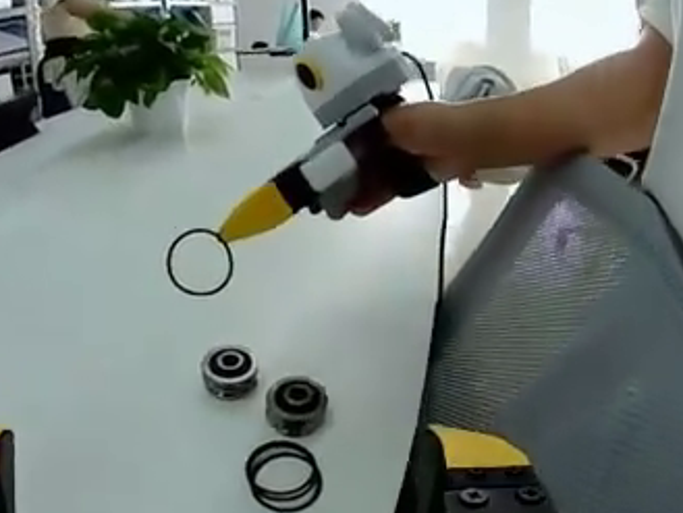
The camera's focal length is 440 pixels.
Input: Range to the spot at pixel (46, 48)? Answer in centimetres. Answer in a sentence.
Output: From the lens, the spot at pixel (46, 48) is about 121.8 cm away.
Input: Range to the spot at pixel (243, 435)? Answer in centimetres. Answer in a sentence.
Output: From the lens, the spot at pixel (243, 435) is about 27.1 cm away.
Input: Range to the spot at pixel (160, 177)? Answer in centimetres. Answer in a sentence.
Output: From the lens, the spot at pixel (160, 177) is about 67.4 cm away.
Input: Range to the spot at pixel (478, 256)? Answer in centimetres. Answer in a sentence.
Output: From the lens, the spot at pixel (478, 256) is about 40.6 cm away.
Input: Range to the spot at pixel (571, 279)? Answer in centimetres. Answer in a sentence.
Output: From the lens, the spot at pixel (571, 279) is about 27.2 cm away.
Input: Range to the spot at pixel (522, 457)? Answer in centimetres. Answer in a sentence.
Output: From the lens, the spot at pixel (522, 457) is about 9.7 cm away.
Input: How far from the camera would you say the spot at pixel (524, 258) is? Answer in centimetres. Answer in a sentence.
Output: The spot at pixel (524, 258) appears at a camera distance of 33.7 cm.
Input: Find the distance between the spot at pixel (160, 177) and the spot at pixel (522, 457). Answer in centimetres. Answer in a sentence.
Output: The distance from the spot at pixel (160, 177) to the spot at pixel (522, 457) is 69.7 cm.
